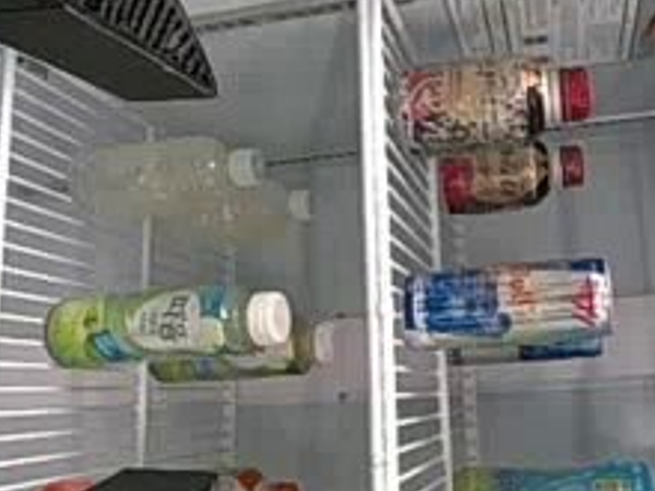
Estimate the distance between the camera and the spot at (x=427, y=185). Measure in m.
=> 0.554
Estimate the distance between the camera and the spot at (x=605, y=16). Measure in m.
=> 0.480
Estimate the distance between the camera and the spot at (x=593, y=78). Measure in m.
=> 0.575
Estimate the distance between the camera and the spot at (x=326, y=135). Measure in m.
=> 0.712
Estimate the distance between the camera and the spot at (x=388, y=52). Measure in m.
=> 0.449
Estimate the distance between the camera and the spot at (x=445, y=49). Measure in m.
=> 0.539
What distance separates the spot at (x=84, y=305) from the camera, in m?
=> 0.526
